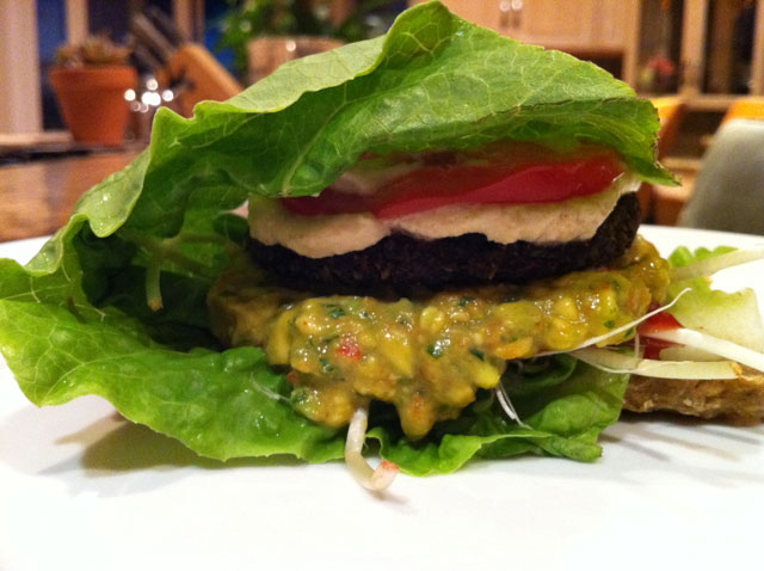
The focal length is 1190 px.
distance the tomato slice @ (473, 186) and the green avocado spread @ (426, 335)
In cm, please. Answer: 3.7 centimetres
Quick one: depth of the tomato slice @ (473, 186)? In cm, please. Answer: 28.0 centimetres
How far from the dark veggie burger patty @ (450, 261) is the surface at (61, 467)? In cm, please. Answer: 10.1 centimetres
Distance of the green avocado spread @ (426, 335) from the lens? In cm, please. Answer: 27.4 centimetres
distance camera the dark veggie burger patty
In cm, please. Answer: 28.6 centimetres
